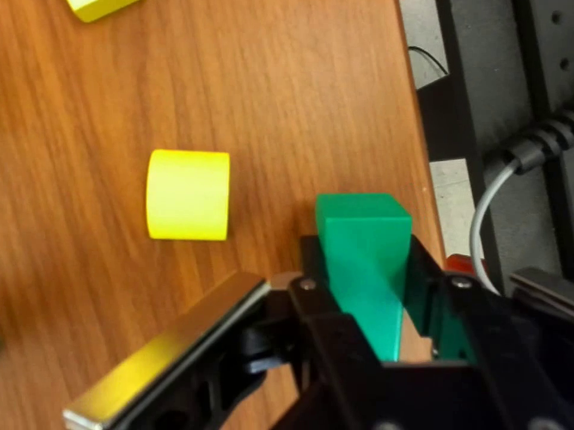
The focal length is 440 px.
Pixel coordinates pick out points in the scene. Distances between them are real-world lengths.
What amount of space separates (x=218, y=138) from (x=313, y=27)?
6.7cm

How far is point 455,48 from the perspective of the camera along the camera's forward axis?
0.271 meters

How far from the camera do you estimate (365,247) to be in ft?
0.510

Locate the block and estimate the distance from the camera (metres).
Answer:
(366, 257), 0.156 metres

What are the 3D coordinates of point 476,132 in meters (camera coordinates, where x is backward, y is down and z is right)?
(-0.275, -0.052, 0.119)

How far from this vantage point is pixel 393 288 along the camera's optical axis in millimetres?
159

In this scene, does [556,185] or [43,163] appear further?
[556,185]

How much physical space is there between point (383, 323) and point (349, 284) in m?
0.021

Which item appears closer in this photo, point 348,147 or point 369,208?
point 369,208

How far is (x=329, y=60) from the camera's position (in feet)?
0.661

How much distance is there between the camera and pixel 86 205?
0.630 feet

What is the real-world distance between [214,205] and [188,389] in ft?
0.319

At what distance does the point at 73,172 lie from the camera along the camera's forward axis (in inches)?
7.51

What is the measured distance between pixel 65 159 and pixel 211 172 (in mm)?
67

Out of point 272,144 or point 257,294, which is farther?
point 272,144

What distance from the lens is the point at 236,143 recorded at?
0.652 ft

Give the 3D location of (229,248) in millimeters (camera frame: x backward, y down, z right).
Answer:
(-201, 15, -26)

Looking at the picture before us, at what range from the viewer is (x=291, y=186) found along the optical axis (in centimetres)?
20.3
